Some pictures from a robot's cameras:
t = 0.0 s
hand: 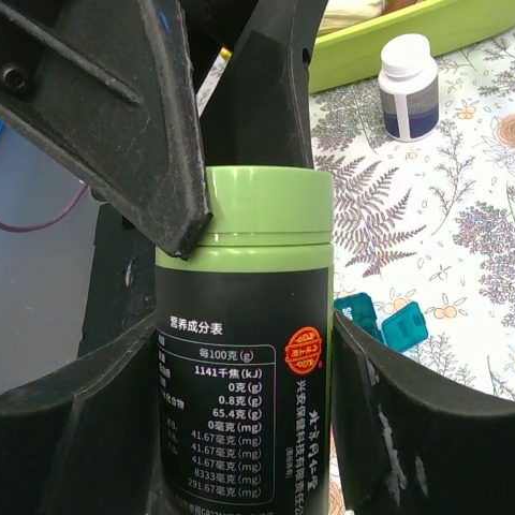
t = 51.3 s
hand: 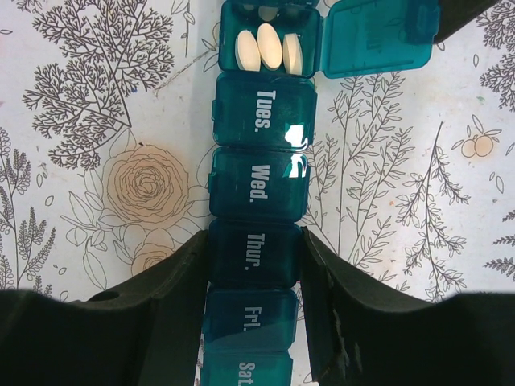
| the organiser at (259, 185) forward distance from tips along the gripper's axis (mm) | 6 |
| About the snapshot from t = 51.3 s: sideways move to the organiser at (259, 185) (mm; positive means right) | 2 |
